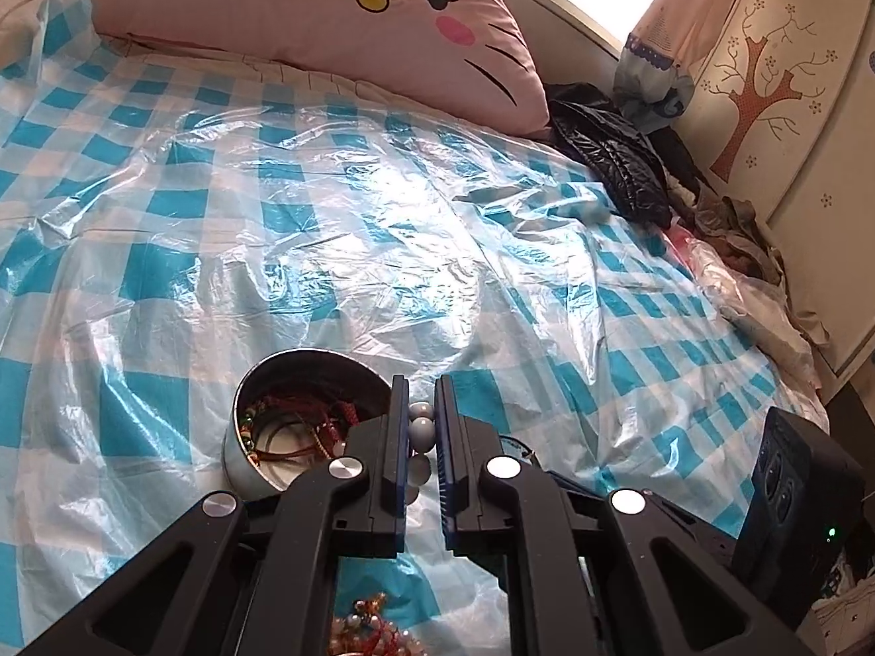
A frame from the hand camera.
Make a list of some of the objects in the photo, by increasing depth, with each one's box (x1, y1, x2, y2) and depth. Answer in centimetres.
- round metal bowl: [223, 349, 391, 501], 23.4 cm
- black puffer jacket: [545, 83, 672, 228], 97.5 cm

